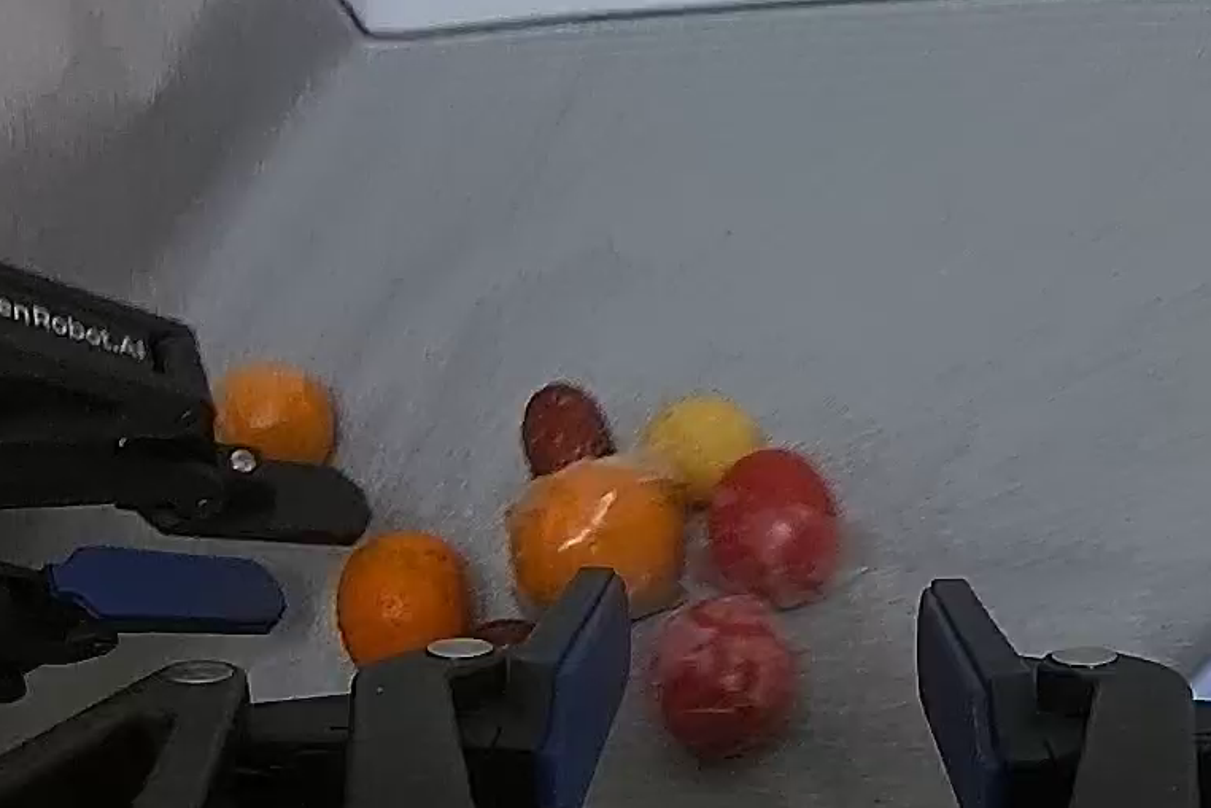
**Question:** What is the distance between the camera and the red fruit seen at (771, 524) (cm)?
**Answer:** 25.0 centimeters

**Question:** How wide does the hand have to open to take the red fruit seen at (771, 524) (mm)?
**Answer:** 28 millimeters

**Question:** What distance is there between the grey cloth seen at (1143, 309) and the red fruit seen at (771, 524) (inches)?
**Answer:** 4.3 inches

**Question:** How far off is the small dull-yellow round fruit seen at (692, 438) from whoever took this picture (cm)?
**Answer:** 27.4 centimeters

